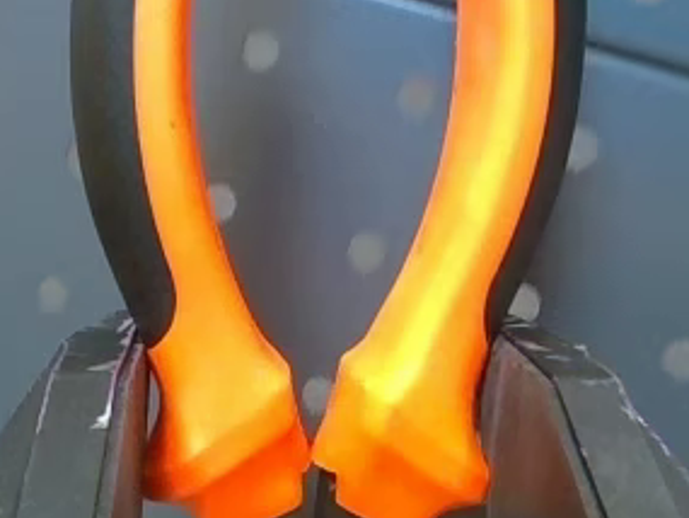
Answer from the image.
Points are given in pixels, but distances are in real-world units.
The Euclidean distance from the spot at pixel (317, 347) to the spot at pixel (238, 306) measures 41 mm.
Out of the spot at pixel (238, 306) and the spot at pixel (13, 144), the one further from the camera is the spot at pixel (13, 144).
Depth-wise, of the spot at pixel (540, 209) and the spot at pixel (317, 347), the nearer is the spot at pixel (540, 209).
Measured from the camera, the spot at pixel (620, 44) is 151 mm away.
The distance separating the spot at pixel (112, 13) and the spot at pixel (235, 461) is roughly 59 mm.
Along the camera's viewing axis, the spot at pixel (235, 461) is 124 mm out.
